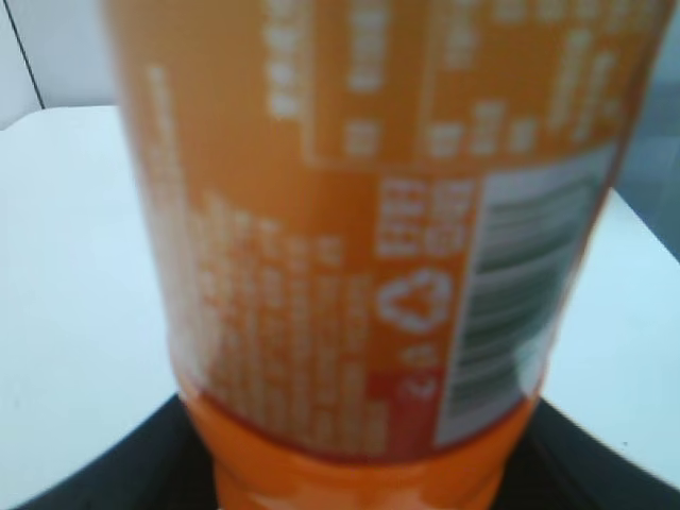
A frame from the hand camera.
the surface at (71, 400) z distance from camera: 25.7 cm.
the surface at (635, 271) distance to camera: 31.9 cm.
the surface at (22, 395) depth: 26.0 cm.
